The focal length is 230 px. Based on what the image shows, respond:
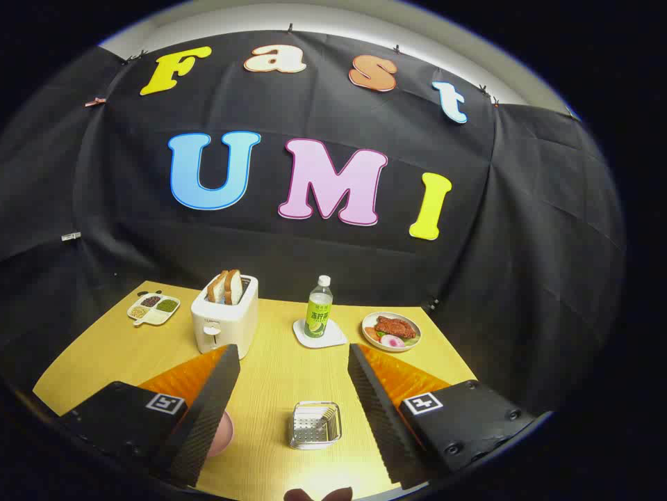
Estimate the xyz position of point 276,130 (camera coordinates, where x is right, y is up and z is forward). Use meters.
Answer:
(-0.177, 0.474, 0.661)

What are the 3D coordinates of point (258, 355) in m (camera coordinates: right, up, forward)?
(-0.181, -0.307, 0.496)

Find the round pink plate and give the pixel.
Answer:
(224,430)

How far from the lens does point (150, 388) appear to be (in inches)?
2.36

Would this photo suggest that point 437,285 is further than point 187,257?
Yes

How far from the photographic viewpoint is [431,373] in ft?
1.61

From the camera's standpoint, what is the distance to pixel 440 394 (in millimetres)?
69

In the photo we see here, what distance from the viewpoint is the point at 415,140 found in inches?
30.01

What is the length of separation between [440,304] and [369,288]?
443 mm

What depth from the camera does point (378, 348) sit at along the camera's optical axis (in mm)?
590

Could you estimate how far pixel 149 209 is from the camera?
0.65 meters

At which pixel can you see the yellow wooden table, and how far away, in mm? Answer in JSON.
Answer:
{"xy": [272, 376], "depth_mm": 438}

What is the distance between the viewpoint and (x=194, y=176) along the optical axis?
0.66 m

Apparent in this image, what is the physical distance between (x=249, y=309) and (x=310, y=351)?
0.702 ft

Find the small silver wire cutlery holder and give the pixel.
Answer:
[315, 425]

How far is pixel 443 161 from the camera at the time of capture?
81.0 centimetres

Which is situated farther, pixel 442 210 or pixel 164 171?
pixel 442 210

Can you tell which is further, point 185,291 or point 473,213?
point 473,213

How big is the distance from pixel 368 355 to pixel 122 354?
617 millimetres

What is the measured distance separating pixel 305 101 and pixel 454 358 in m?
1.08
